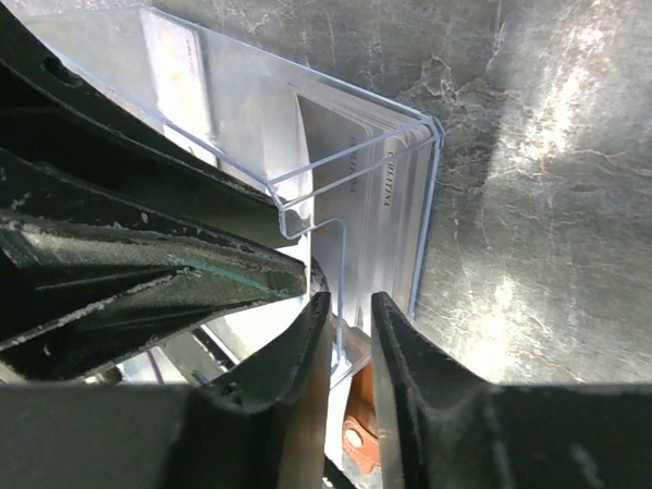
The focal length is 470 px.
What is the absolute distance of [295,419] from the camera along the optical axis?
0.060m

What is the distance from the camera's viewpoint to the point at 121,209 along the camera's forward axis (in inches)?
4.43

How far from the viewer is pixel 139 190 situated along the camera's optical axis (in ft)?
0.441

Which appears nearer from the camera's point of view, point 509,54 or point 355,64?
point 509,54

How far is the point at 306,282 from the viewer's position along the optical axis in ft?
0.483

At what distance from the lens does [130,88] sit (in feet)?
1.043

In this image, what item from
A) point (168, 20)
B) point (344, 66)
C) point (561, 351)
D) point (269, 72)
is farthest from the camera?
point (168, 20)

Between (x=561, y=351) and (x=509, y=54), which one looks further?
(x=561, y=351)

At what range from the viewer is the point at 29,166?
102 millimetres

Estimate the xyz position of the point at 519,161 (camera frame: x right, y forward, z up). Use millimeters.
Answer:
(53, 125, 23)

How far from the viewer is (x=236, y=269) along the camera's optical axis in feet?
0.436

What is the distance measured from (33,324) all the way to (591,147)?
14.5 cm

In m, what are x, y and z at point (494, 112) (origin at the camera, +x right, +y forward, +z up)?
(0.046, 0.125, 0.036)

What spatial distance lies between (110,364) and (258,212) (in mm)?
61

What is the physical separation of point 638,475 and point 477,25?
0.116 m

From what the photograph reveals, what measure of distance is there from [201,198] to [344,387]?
0.120 m

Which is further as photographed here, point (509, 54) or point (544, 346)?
point (544, 346)

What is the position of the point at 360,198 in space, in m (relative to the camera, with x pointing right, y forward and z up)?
(0.013, 0.174, 0.017)

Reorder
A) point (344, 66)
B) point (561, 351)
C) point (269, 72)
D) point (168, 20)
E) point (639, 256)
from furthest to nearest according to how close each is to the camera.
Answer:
point (168, 20) > point (269, 72) > point (344, 66) > point (561, 351) > point (639, 256)

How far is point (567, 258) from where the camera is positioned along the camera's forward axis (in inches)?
4.94

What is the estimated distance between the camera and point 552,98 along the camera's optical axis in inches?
4.37

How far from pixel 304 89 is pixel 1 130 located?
10.0 centimetres

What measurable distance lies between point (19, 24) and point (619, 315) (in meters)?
0.170
